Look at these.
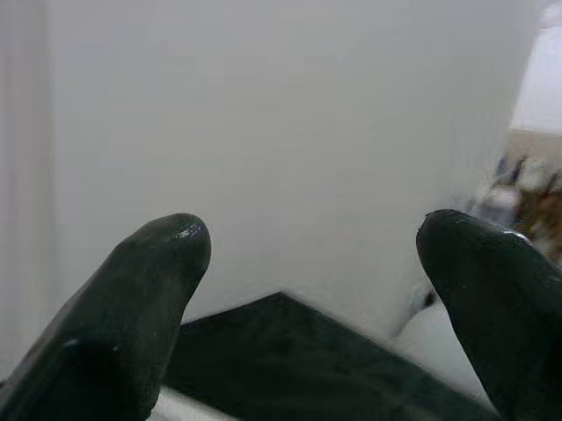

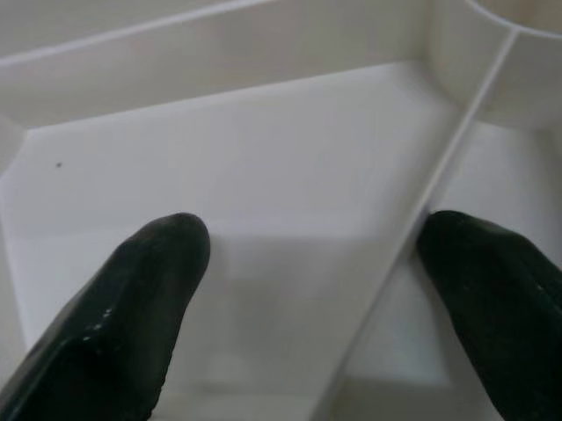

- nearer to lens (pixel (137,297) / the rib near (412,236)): Pixel (137,297)
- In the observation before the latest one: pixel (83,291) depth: 0.06 meters
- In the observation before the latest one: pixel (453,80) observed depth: 0.85 meters
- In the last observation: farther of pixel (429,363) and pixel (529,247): Pixel (429,363)
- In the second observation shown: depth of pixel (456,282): 0.08 meters
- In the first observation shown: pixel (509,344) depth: 0.07 meters
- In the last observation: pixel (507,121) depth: 0.10 meters
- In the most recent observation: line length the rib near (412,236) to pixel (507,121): 0.04 meters
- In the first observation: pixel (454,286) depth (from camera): 0.08 meters
